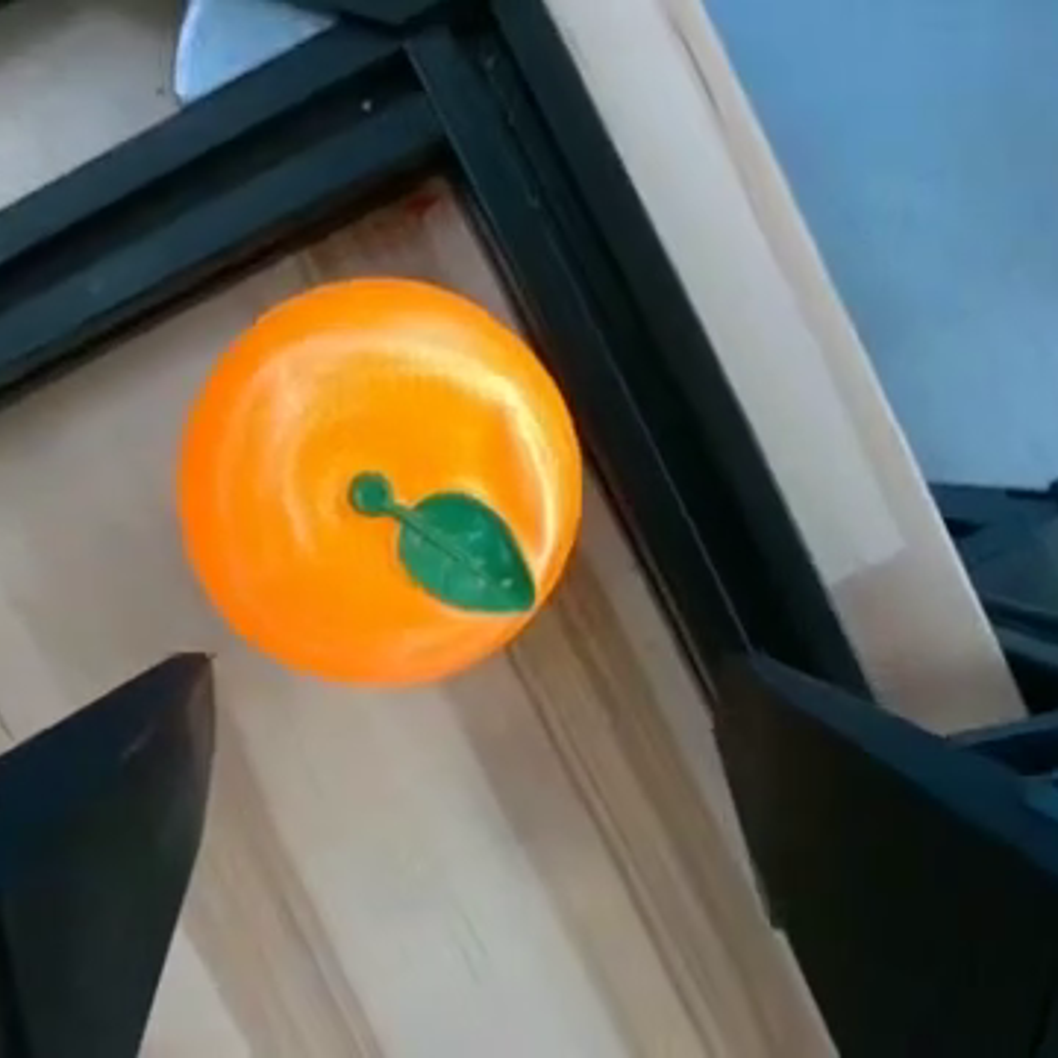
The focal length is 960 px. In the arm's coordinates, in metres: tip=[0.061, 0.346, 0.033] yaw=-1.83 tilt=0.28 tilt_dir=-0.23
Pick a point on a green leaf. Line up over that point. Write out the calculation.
Green leaf: at (383, 483)
Spot straight below the gripper: (486, 696)
Error right in the image ~ -0.012 m
Error up in the image ~ 0.026 m
Image right, in the arm's axes = (cos(yaw), sin(yaw)) = (cos(-1.83), sin(-1.83)) = (-0.256, -0.967)
Image up, in the arm's axes = (-sin(yaw), cos(yaw)) = (0.967, -0.256)
Move = error right * image right + error up * image up = -0.012 * (-0.256, -0.967) + 0.026 * (0.967, -0.256) = (0.028, 0.005) m
New position = tip + move = (0.061, 0.346) + (0.028, 0.005) = (0.089, 0.351) m
Length of the move = sqrt(0.028**2 + 0.005**2) = 0.028 m
Lined up to begin with (within 0.02 m)? 0.028 >= 0.02, so no
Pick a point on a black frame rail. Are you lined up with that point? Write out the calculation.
Black frame rail: at (598, 268)
Spot straight below the gripper: (486, 696)
Error right in the image ~ 0.017 m
Error up in the image ~ 0.054 m
Image right, in the arm's axes = (cos(yaw), sin(yaw)) = (cos(-1.83), sin(-1.83)) = (-0.256, -0.967)
Image up, in the arm's axes = (-sin(yaw), cos(yaw)) = (0.967, -0.256)
Move = error right * image right + error up * image up = 0.017 * (-0.256, -0.967) + 0.054 * (0.967, -0.256) = (0.048, -0.030) m
New position = tip + move = (0.061, 0.346) + (0.048, -0.030) = (0.109, 0.316) m
Length of the move = sqrt(0.048**2 + (-0.030)**2) = 0.057 m
Lined up (within 0.02 m)? 0.057 >= 0.02, so no
